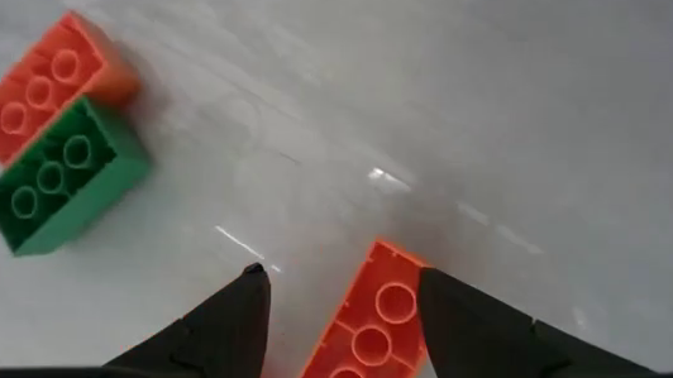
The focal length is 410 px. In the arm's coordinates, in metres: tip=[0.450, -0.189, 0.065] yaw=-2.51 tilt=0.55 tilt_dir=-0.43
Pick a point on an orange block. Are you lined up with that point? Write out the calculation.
Orange block: pixel (364, 343)
Where the gripper would land: (360, 280)
Offset right in the image ≈ 0.002 m
Offset up in the image ≈ -0.020 m
Image right, in the arm's axes = (cos(yaw), sin(yaw)) = (cos(-2.51), sin(-2.51)) = (-0.807, -0.590)
Image up, in the arm's axes = (-sin(yaw), cos(yaw)) = (0.590, -0.807)
Move = offset right * image right + offset up * image up = 0.002 * (-0.807, -0.590) + (-0.020) * (0.590, -0.807) = (-0.013, 0.015) m
Goal = tip + move = (0.450, -0.189) + (-0.013, 0.015) = (0.437, -0.174) m
Distance to move = sqrt((-0.013)^2 + 0.015^2) = 0.01985 m
Lined up (within 0.02 m)? 0.01985 < 0.02, so yes
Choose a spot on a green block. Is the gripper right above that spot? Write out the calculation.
Green block: pixel (61, 177)
Where the gripper would land: (360, 280)
Offset right in the image ≈ -0.121 m
Offset up in the image ≈ 0.040 m
Image right, in the arm's axes = (cos(yaw), sin(yaw)) = (cos(-2.51), sin(-2.51)) = (-0.807, -0.590)
Image up, in the arm's axes = (-sin(yaw), cos(yaw)) = (0.590, -0.807)
Move = offset right * image right + offset up * image up = -0.121 * (-0.807, -0.590) + 0.040 * (0.590, -0.807) = (0.121, 0.039) m
Goal = tip + move = (0.450, -0.189) + (0.121, 0.039) = (0.571, -0.150) m
Distance to move = sqrt(0.121^2 + 0.039^2) = 0.127 m
Lined up (within 0.02 m)? 0.127 >= 0.02, so no
